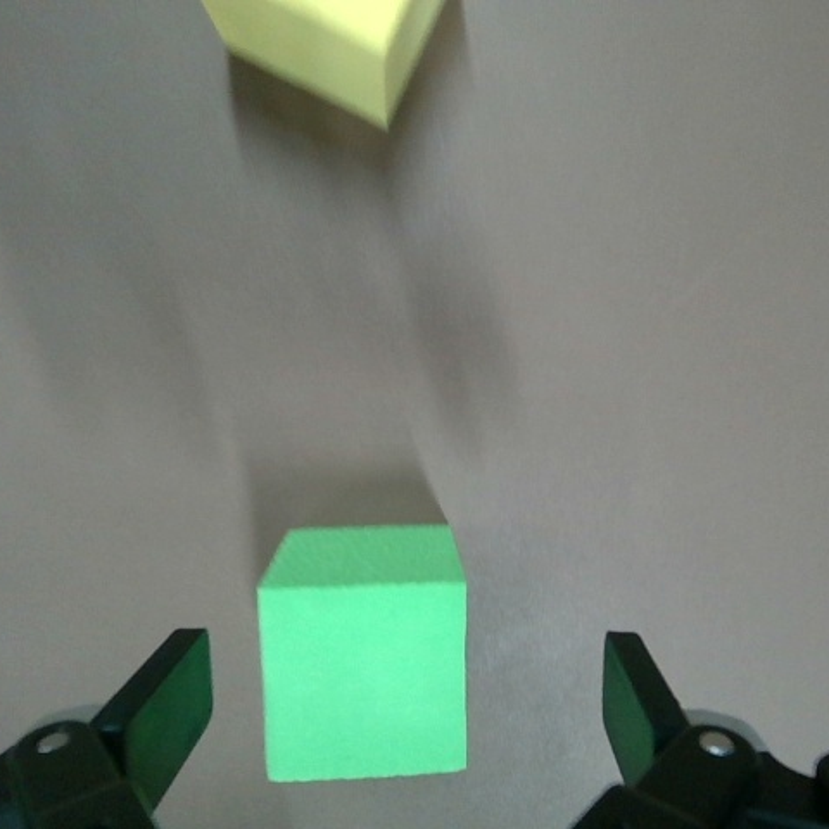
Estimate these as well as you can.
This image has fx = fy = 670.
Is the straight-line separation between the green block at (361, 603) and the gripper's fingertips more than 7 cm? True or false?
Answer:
False.
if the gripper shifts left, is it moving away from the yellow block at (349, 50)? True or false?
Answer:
False.
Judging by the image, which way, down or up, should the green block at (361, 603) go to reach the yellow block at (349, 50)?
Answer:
up
